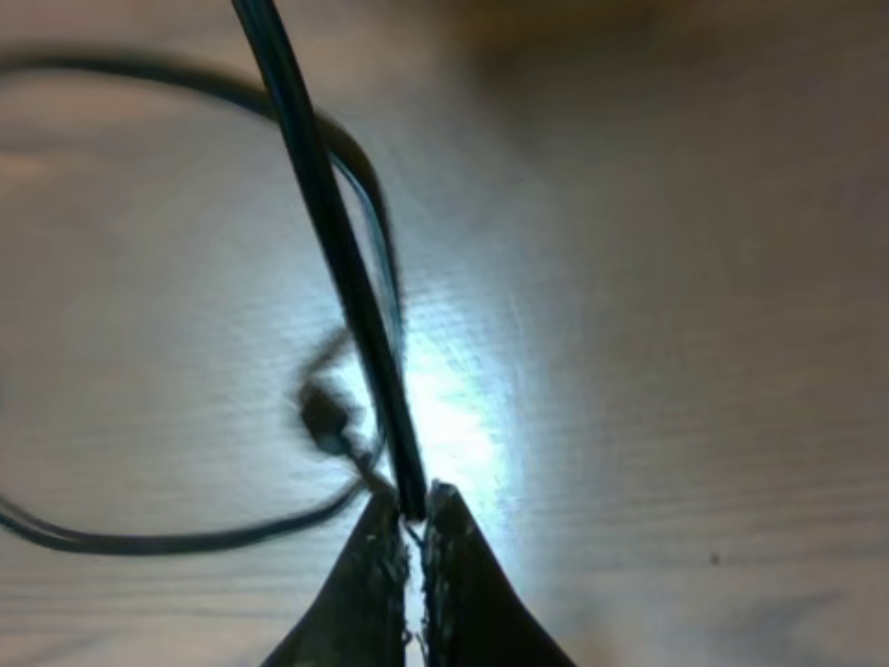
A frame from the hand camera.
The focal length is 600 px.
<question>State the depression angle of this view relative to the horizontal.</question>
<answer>63 deg</answer>
